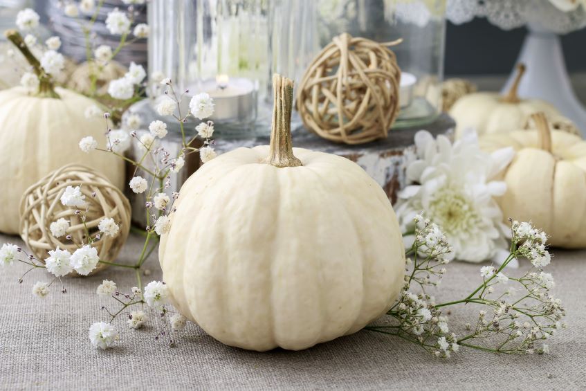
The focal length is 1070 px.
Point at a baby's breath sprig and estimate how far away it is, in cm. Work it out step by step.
Position in the image: (497, 303)
Edges: (368, 326), (560, 302)
Size in the image = √((560 − 368)² + (326 − 302)²) = 193 px
True size ≈ 9.7 cm
Depth = focal length × true size / size in the image = 1070 × 9.7 / 193 = 53.8 cm
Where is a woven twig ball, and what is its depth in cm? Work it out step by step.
Position in the image: (53, 210)
Edges: (20, 211), (129, 216)
Size in the image = √((129 − 20)² + (216 − 211)²) = 109 px
True size ≈ 5.9 cm
Depth = focal length × true size / size in the image = 1070 × 5.9 / 109 = 57.9 cm
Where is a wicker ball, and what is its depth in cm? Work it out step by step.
Position in the image: (350, 91)
Edges: (324, 137), (378, 43)
Size in the image = √((378 − 324)² + (137 − 43)²) = 108 px
True size ≈ 6.4 cm
Depth = focal length × true size / size in the image = 1070 × 6.4 / 108 = 63.4 cm
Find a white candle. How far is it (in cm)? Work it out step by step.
Position in the image: (230, 97)
Edges: (199, 85), (254, 106)
Size in the image = √((254 − 199)² + (106 − 85)²) = 59 px
True size ≈ 3.6 cm
Depth = focal length × true size / size in the image = 1070 × 3.6 / 59 = 65.3 cm
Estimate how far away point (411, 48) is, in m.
0.722
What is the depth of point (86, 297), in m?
0.569
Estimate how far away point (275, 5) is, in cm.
65.6
